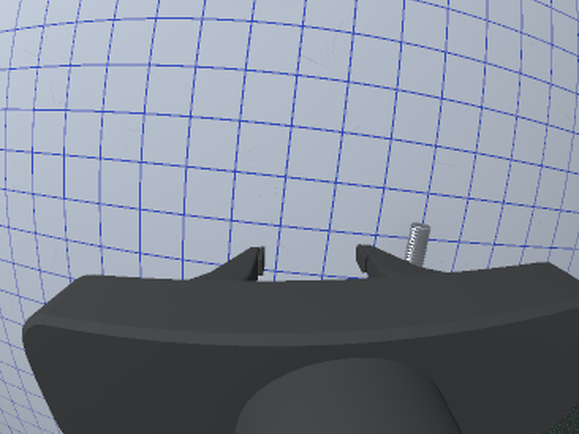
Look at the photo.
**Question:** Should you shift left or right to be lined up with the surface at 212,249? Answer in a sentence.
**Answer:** The answer is left.

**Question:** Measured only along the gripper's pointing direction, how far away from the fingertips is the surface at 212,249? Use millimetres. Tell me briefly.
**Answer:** 35mm more.

